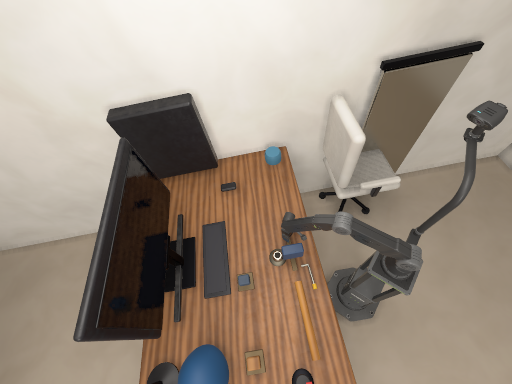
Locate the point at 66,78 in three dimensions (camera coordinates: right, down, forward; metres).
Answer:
(-0.921, -0.552, 1.124)

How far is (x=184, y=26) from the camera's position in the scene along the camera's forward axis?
1.02 meters

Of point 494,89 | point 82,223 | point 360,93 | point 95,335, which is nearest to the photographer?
point 95,335

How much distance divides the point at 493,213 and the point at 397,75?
1703 millimetres

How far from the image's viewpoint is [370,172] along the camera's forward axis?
176.3cm

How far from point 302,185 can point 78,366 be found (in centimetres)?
239.0

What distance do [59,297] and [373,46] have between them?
3.12 metres

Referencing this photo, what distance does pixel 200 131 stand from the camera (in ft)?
4.61

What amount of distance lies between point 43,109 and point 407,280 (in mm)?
2013

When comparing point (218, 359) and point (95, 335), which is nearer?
point (95, 335)

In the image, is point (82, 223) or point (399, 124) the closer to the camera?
point (399, 124)

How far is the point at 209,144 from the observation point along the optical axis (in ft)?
5.03

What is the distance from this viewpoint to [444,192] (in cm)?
219.7

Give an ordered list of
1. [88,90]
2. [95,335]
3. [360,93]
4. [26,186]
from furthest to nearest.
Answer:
[26,186] > [360,93] > [88,90] > [95,335]

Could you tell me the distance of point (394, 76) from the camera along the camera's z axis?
1323 millimetres

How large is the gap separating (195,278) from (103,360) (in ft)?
4.28

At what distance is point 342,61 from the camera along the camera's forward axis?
125.9 cm

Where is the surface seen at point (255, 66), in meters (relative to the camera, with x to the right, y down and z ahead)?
(-0.003, -0.658, 1.212)

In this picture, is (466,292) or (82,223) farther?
(82,223)

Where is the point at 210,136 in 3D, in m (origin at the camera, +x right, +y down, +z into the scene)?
(-0.308, -0.376, 1.568)

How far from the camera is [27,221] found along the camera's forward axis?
2091mm

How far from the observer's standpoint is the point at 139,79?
1.18 m

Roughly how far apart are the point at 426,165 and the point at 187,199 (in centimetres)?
229.8
